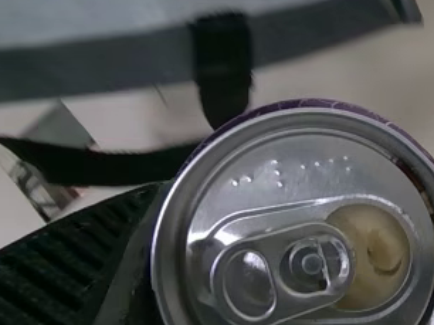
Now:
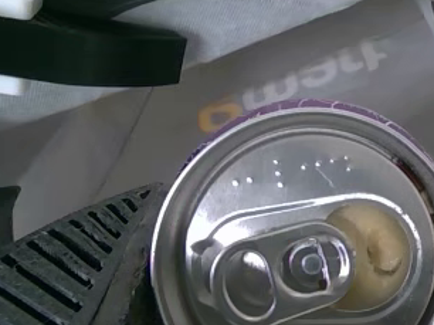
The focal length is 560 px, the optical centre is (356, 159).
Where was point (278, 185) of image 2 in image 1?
moved
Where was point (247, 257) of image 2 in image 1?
moved
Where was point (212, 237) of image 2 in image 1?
moved
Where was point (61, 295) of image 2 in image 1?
on the gripper
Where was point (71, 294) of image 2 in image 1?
on the gripper
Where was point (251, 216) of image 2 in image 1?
moved
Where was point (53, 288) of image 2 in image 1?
on the gripper
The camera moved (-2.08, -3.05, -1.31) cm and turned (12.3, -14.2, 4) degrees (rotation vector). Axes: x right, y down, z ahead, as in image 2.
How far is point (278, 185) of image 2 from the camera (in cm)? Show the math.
Match in image 1: it moved, so can't triangulate
Depth: about 9.8 cm
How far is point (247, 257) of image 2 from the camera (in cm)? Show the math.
Match in image 1: it moved, so can't triangulate
Depth: about 9.4 cm
